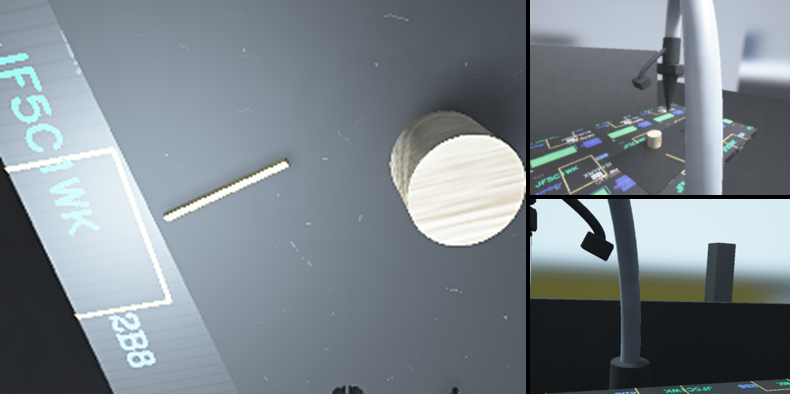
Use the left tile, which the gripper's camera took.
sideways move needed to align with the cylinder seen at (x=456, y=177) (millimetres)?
Right by 57 millimetres

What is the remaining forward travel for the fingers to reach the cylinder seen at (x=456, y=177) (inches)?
About 4.1 inches

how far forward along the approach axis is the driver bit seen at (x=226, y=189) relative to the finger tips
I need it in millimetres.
About 146 millimetres

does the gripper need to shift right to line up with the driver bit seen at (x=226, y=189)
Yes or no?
No

